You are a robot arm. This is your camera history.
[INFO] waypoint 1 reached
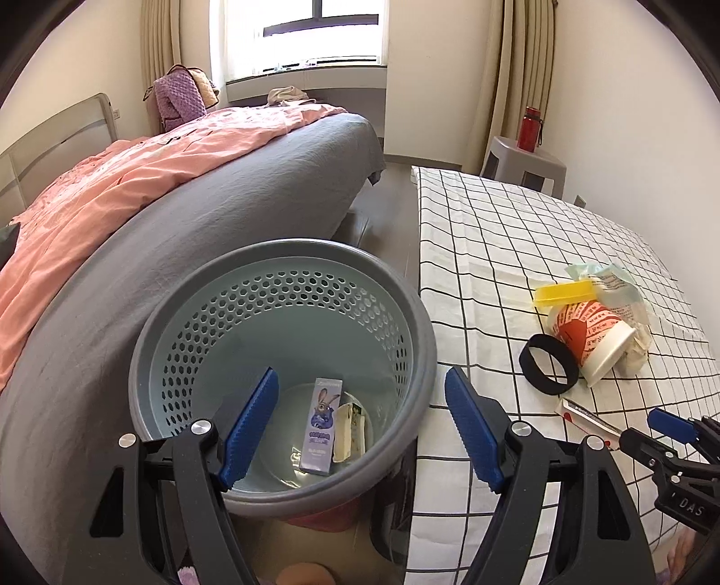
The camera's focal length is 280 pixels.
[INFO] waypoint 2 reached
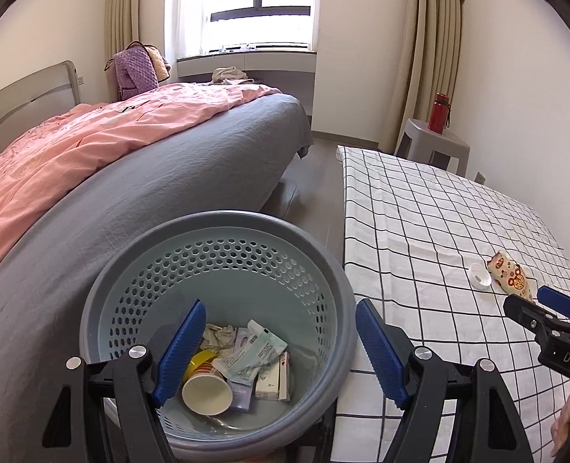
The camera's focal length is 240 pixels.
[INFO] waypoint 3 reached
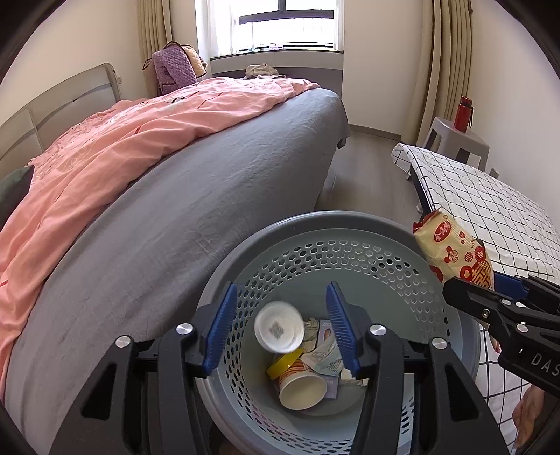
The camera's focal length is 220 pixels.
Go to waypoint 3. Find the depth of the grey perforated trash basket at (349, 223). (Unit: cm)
23.9
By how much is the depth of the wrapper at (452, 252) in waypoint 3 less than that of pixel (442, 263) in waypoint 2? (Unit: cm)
16.3
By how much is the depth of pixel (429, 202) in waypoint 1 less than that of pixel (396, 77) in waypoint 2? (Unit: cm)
99.0
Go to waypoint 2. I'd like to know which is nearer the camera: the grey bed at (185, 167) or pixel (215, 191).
grey bed at (185, 167)
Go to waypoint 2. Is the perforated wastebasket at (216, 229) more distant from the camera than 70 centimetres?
No
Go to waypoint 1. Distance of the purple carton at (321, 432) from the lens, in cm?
36.5
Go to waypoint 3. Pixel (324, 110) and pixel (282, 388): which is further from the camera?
pixel (324, 110)
